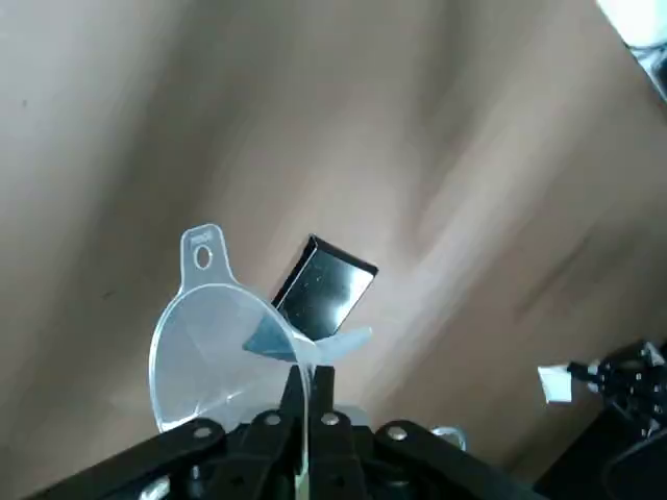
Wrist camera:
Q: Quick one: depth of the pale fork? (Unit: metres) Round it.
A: Not in this picture
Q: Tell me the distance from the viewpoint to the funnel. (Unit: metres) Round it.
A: ~0.20 m
